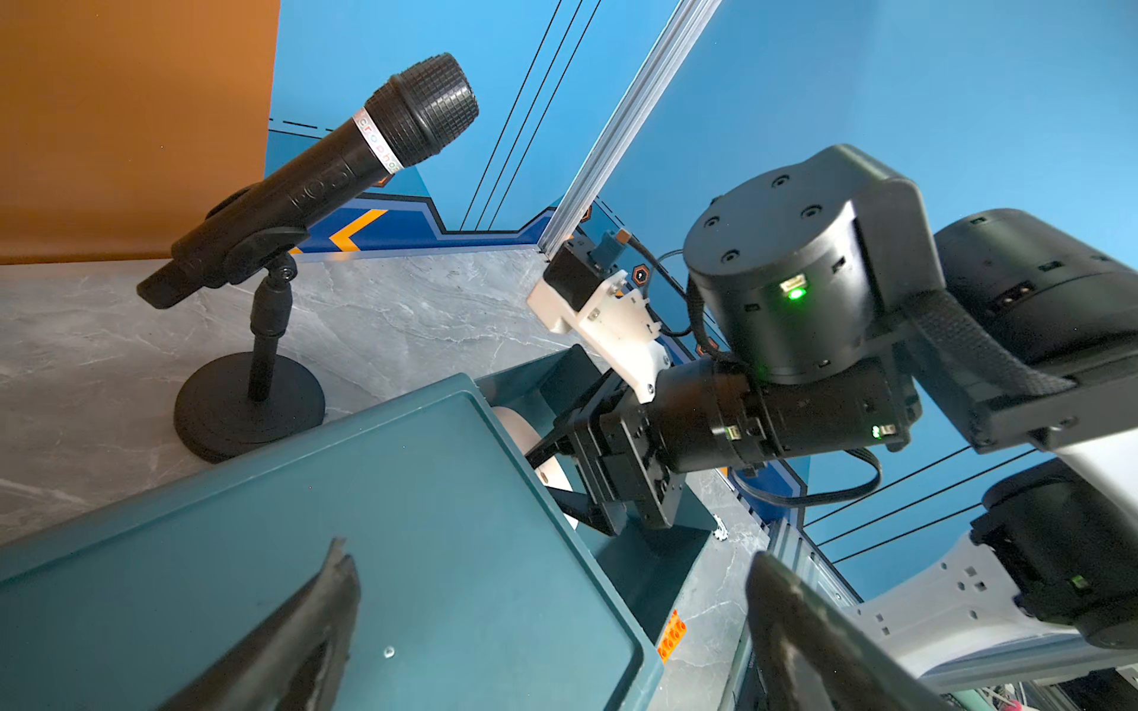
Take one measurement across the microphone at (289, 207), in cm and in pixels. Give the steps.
True size ≈ 23.0 cm
Edge pixels: (155, 307), (465, 77)
Apparent size = √((465 - 155)² + (307 - 77)²) = 386 px
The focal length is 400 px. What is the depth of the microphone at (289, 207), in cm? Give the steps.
Depth = focal length · true size / apparent size = 400 · 23.0 / 386 = 23.8 cm
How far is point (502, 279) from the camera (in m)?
0.739
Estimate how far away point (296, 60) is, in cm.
39.8
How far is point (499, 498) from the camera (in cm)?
21.0
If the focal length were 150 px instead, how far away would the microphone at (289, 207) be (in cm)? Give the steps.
Depth = focal length · true size / apparent size = 150 · 23.0 / 386 = 8.9 cm
